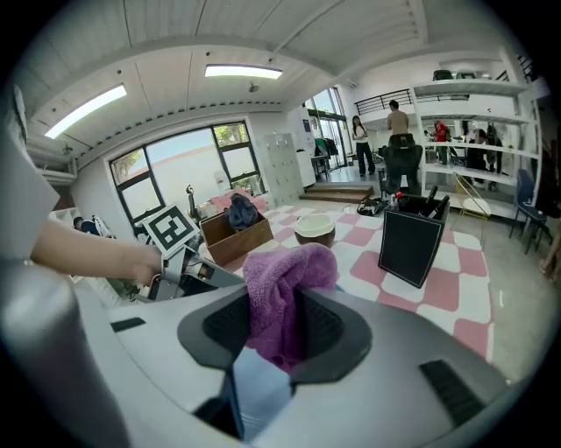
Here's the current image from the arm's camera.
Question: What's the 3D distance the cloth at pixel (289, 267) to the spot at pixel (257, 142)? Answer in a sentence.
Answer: The vector from the cloth at pixel (289, 267) to the spot at pixel (257, 142) has a length of 3.729 m.

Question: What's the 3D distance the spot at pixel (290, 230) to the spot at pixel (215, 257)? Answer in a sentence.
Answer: The vector from the spot at pixel (290, 230) to the spot at pixel (215, 257) has a length of 0.250 m.

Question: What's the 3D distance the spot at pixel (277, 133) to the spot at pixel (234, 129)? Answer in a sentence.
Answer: The vector from the spot at pixel (277, 133) to the spot at pixel (234, 129) has a length of 1.153 m.

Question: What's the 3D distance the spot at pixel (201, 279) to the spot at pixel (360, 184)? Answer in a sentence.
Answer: The vector from the spot at pixel (201, 279) to the spot at pixel (360, 184) has a length of 3.397 m.

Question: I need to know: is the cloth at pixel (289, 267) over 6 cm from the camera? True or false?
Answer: true

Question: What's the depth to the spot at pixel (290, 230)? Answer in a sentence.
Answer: The camera sees the spot at pixel (290, 230) at a depth of 0.447 m.

